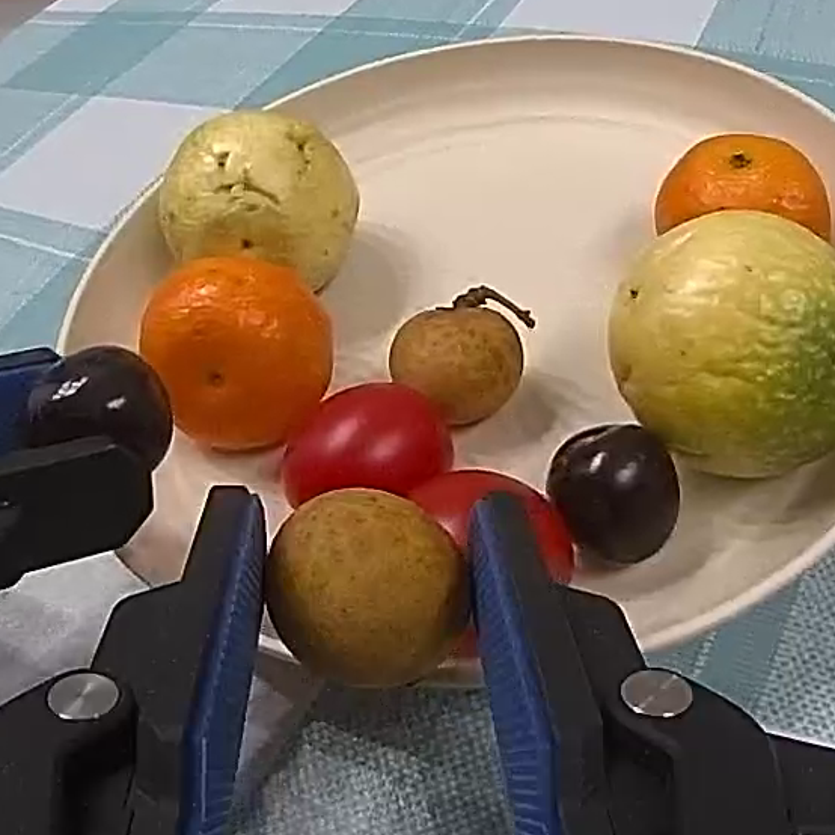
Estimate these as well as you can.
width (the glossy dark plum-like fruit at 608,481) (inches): 0.8
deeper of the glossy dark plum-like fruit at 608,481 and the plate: plate
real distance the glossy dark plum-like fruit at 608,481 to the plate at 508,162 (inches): 5.0
